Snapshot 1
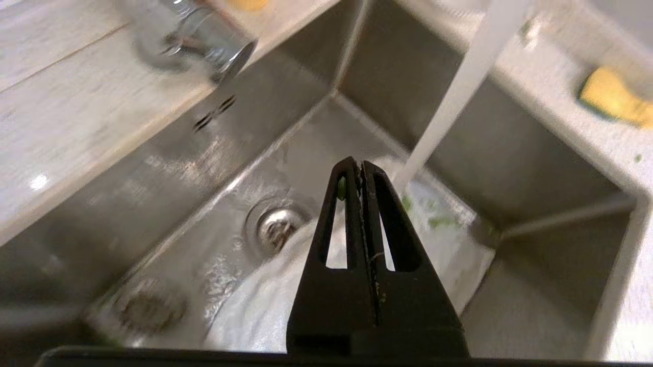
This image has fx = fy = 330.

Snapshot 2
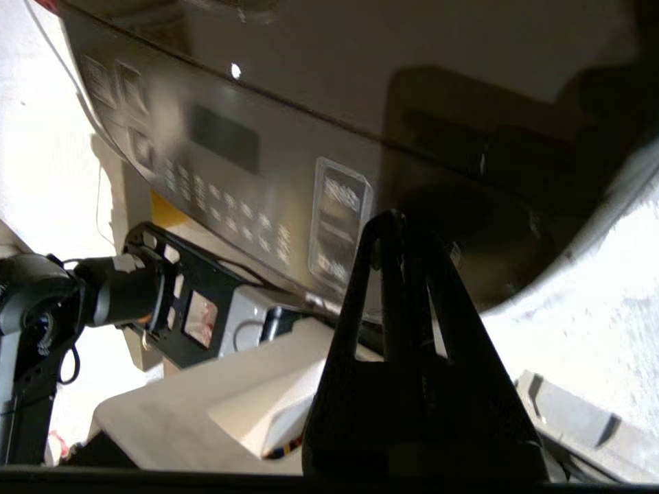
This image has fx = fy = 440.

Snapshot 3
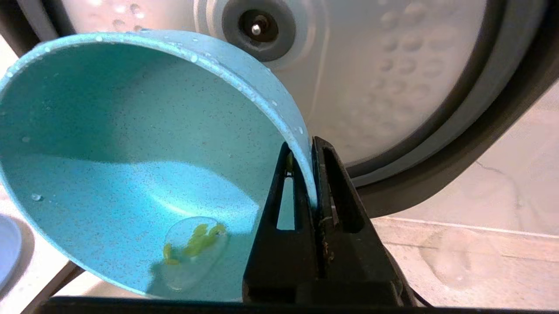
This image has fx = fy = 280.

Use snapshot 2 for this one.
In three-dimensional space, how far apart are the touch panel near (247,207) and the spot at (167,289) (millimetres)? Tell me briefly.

Just about 481 mm.

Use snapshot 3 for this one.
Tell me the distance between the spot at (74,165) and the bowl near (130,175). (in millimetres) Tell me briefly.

30 mm

